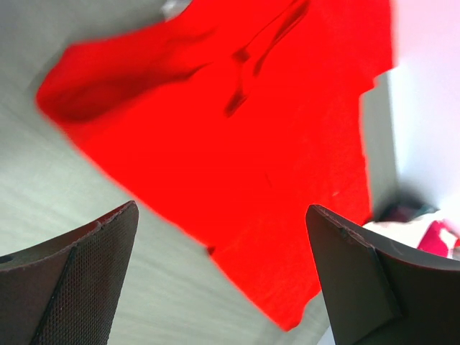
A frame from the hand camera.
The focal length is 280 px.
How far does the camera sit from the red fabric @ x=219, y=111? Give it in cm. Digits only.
28

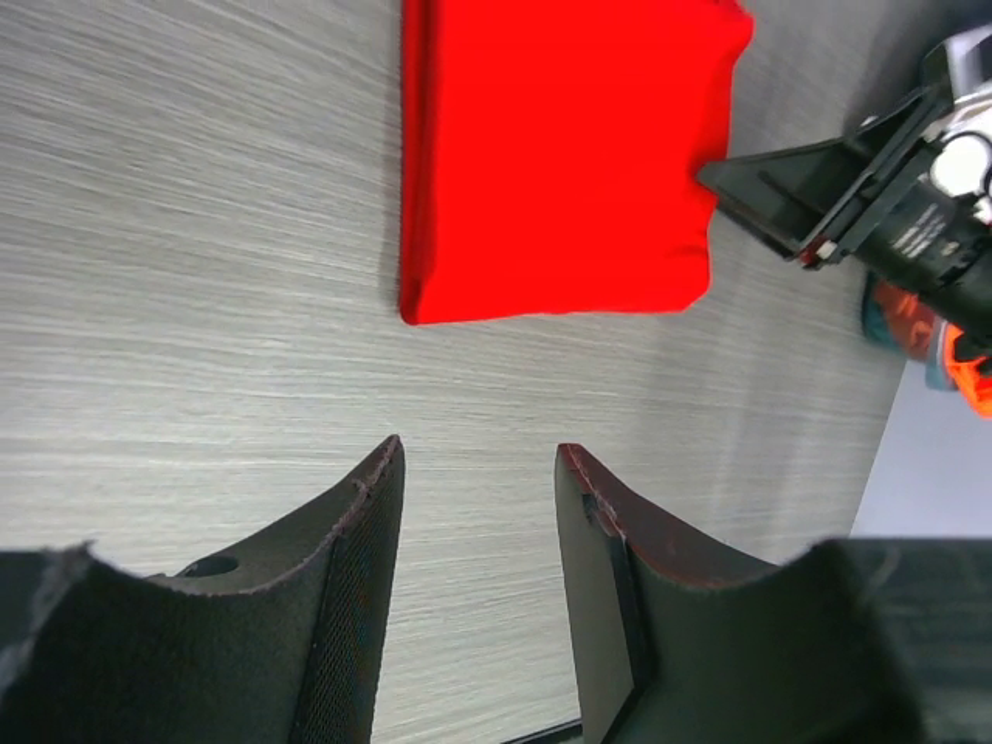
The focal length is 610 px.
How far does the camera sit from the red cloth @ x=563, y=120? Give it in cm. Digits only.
33

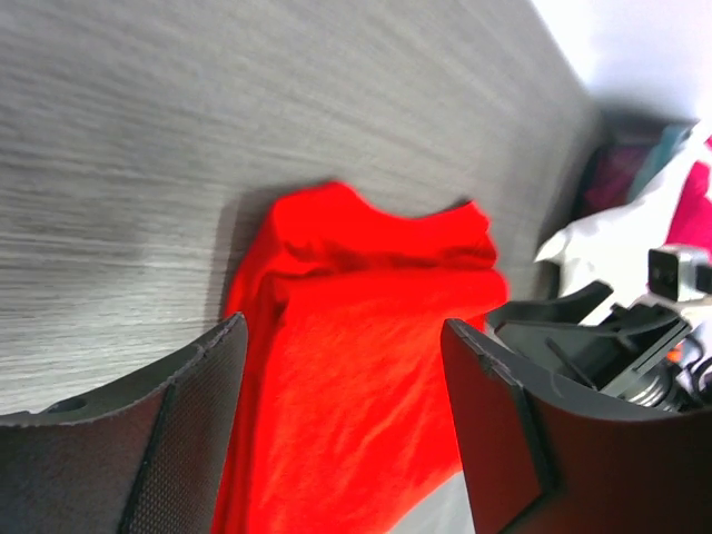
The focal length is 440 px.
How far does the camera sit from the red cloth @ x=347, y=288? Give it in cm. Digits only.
22

